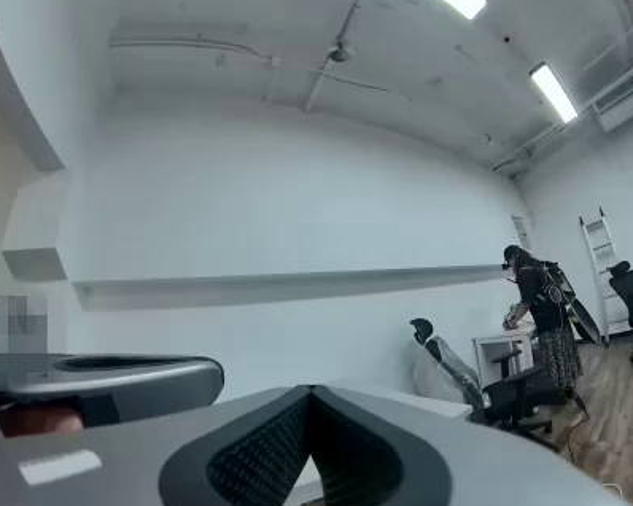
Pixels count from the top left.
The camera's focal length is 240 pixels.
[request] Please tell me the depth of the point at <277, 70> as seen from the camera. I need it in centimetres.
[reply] Somewhere near 166.9 centimetres.
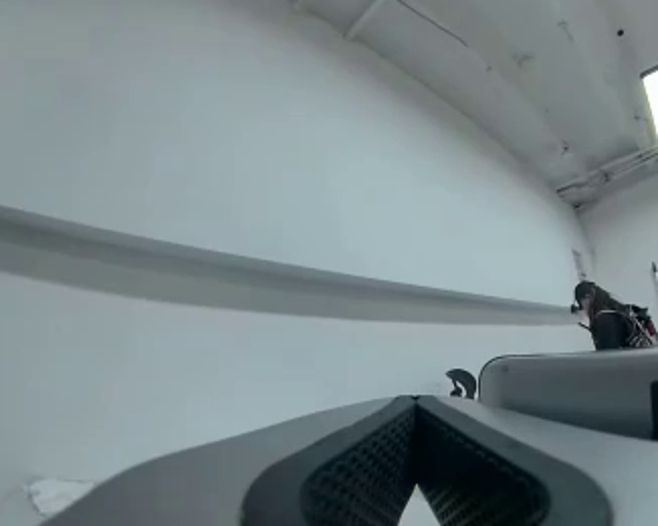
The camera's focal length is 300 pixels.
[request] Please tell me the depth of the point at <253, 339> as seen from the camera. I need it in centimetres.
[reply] Somewhere near 112.9 centimetres.
